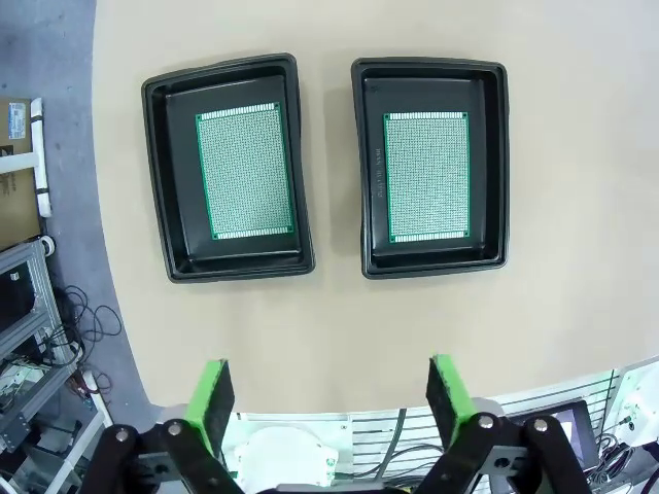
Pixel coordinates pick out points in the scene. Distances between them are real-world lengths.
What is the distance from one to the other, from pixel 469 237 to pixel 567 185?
0.13 metres

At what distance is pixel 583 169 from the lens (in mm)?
325

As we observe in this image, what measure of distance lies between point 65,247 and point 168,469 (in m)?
1.56

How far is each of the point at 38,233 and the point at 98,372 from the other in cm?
69.7

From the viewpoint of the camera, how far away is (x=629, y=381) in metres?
0.57

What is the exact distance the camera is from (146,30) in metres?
0.29

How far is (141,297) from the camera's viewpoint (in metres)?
0.37

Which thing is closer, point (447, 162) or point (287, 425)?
point (447, 162)

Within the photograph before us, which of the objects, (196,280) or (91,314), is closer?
(196,280)

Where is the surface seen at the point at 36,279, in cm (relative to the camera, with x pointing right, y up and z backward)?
(-114.8, -10.9, -112.5)

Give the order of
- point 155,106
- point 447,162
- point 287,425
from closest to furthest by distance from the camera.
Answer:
point 155,106 → point 447,162 → point 287,425

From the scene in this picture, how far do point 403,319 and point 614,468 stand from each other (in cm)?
88.4

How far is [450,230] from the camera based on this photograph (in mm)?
344

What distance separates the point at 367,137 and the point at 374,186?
0.05 m

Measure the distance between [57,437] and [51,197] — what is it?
1.51 metres

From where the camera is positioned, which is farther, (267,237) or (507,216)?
(267,237)

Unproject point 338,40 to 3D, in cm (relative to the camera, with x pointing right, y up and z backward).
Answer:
(0.8, 18.9, -29.5)

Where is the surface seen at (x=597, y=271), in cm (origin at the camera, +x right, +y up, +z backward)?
(31.9, -2.3, -35.9)

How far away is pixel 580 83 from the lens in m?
0.30

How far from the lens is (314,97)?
31.0 centimetres

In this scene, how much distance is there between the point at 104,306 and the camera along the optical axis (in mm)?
1329

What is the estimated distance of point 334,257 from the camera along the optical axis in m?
0.35

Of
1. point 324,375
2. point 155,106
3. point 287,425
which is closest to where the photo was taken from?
point 155,106
